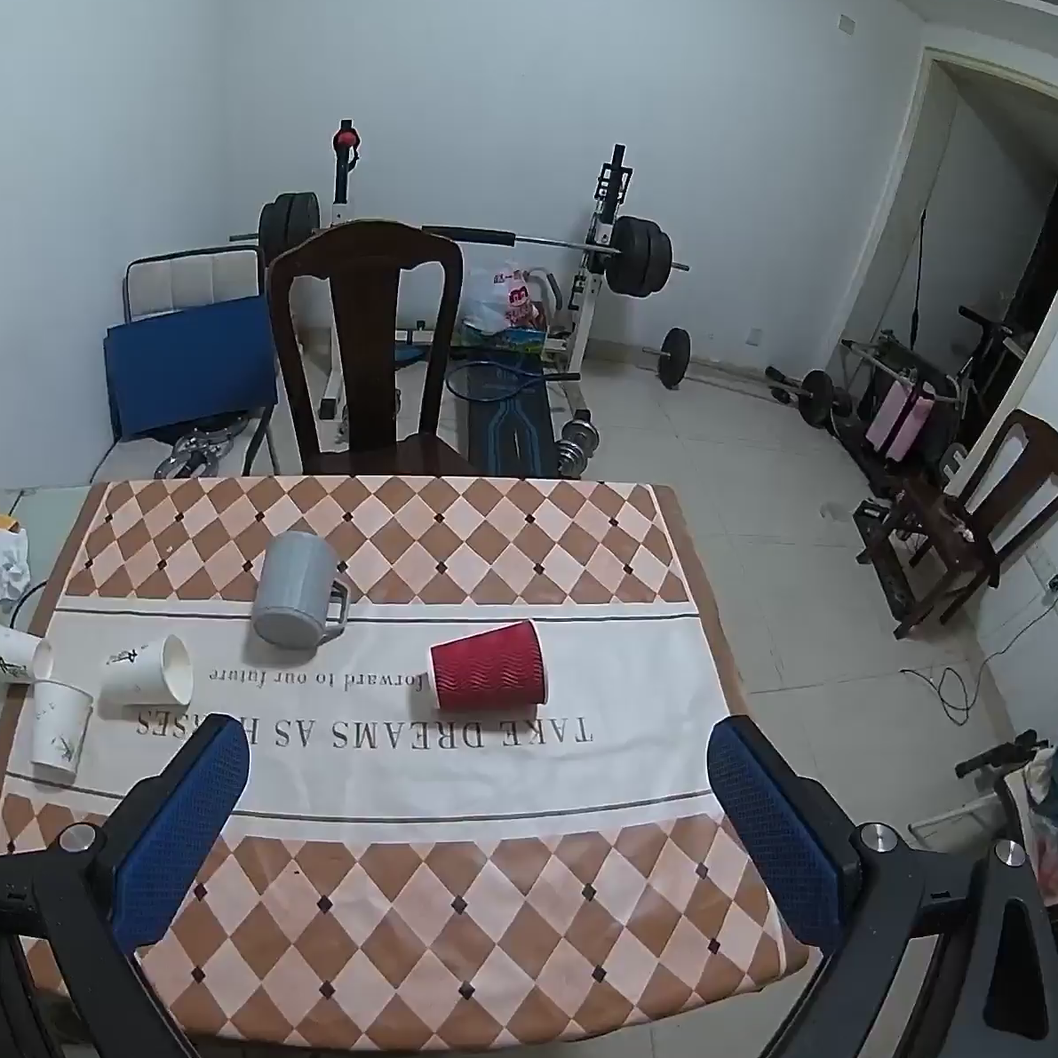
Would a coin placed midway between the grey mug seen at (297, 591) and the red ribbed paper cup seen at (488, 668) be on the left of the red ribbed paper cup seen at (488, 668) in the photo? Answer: Yes
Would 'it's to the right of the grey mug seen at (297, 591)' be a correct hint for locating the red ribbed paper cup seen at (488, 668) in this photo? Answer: Yes
